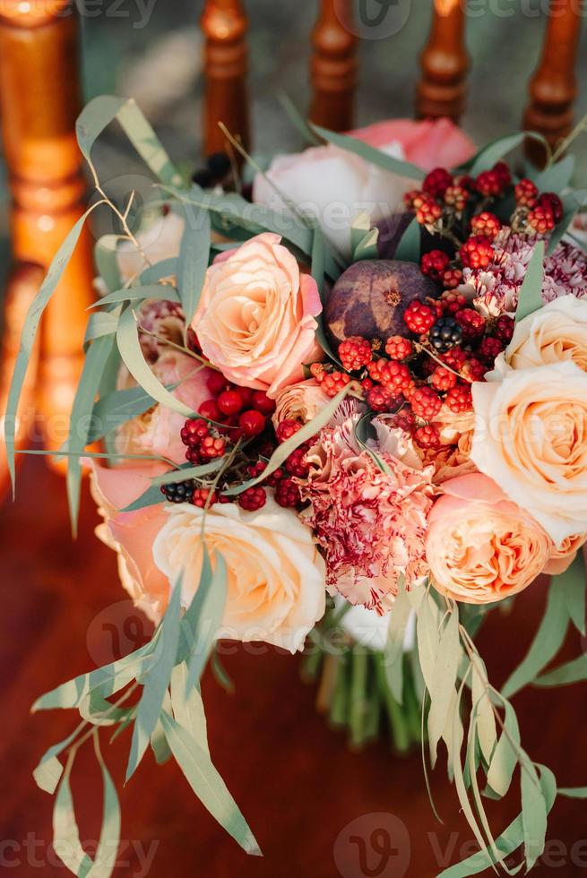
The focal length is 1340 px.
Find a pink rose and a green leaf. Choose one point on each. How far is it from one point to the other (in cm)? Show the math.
Pink rose: pixel (258, 316), depth ≈ 50.9 cm
Green leaf: pixel (156, 680), depth ≈ 47.0 cm
Offset across the image ≈ 13.6 cm
Depth offset = 50.9 − 47.0 = 3.9 cm
Total distance = √(offset across the image² + depth offset²) = √(13.6² + 3.9²) = 14.1 cm
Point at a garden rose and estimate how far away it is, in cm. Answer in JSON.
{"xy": [355, 176], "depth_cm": 57.0}
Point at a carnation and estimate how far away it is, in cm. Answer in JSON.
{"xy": [366, 517], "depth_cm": 49.0}
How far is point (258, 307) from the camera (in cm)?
50.9
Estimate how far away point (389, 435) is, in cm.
49.8
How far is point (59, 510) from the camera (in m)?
0.74
